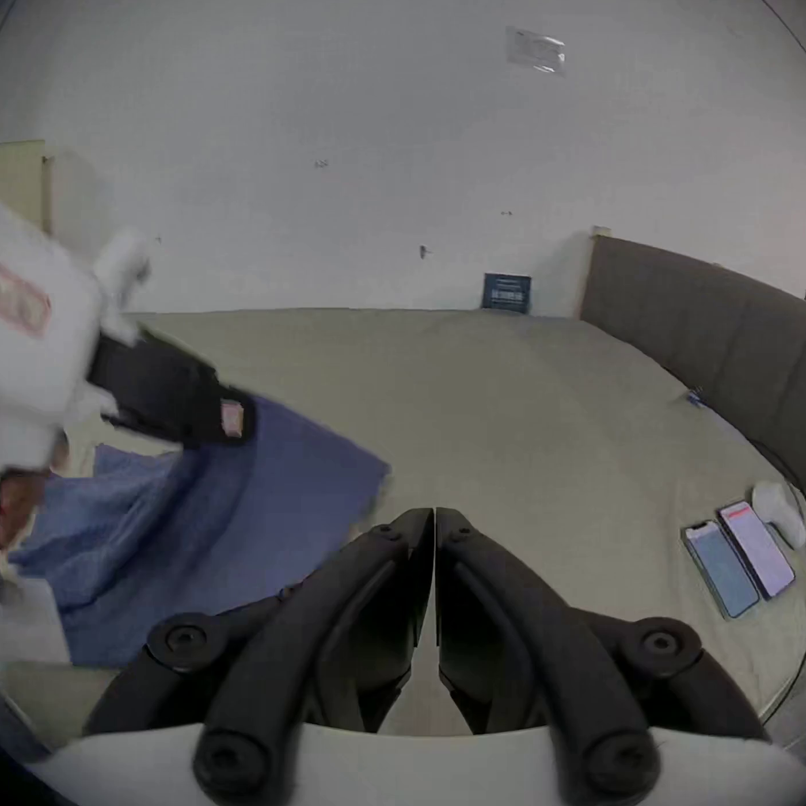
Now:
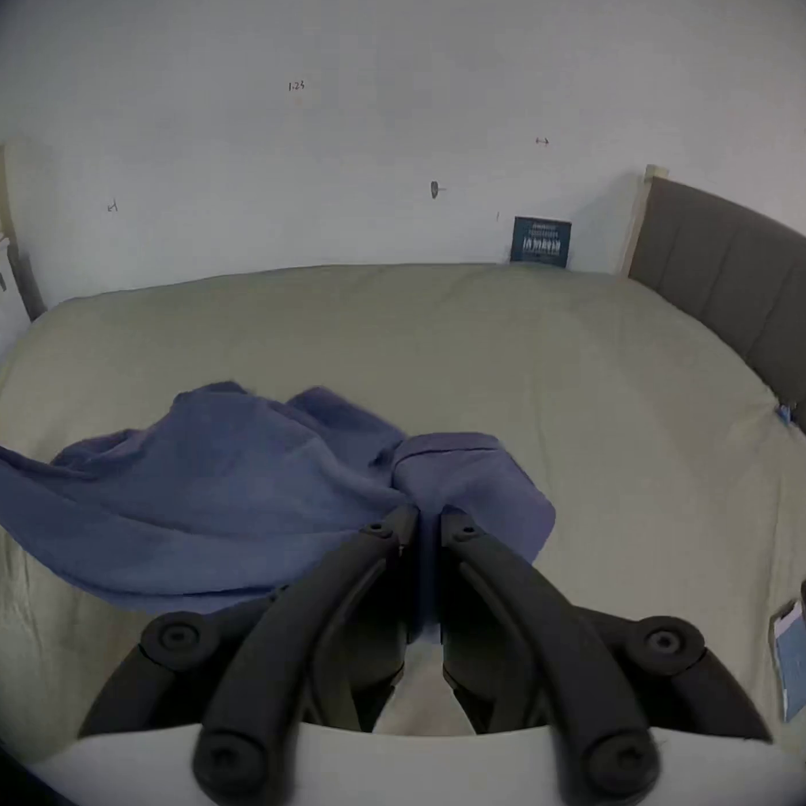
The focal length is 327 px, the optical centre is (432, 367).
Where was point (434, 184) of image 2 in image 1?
[422, 248]
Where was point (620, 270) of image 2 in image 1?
[573, 314]
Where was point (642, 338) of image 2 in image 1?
[576, 356]
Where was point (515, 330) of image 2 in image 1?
[477, 351]
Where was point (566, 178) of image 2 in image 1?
[526, 241]
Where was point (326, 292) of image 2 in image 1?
[339, 324]
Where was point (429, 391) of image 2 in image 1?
[414, 381]
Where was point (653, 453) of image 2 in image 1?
[569, 417]
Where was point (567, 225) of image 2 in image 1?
[527, 279]
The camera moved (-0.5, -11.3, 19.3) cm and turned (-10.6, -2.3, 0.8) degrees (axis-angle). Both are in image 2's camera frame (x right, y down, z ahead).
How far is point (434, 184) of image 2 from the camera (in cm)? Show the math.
Match in image 1: (422, 248)
Lens distortion: too large to triangulate
Depth by eye ~ 72.2 cm
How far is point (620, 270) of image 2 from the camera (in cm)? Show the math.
Match in image 1: (573, 314)
Lens distortion: too large to triangulate
Depth by eye ~ 86.7 cm
